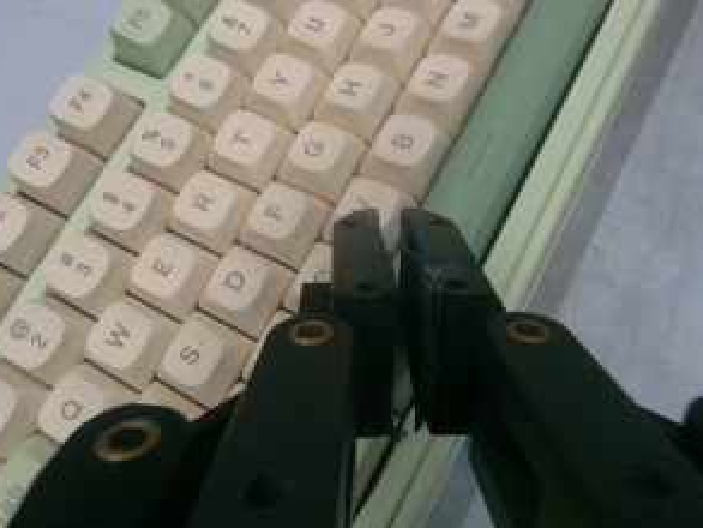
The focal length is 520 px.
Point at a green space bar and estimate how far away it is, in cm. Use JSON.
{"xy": [481, 178], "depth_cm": 11.7}
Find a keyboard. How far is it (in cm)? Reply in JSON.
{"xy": [250, 118], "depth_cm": 13.2}
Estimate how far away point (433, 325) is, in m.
0.084
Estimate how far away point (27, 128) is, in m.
0.193
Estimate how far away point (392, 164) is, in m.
0.121
